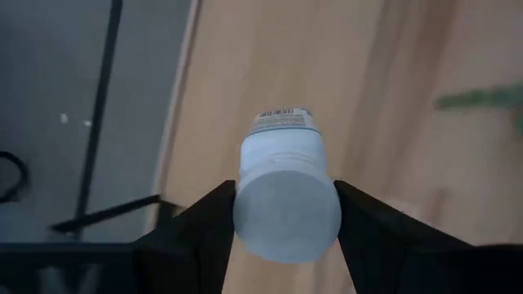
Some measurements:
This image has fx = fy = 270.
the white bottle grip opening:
1.3 inches
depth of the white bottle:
3.5 inches
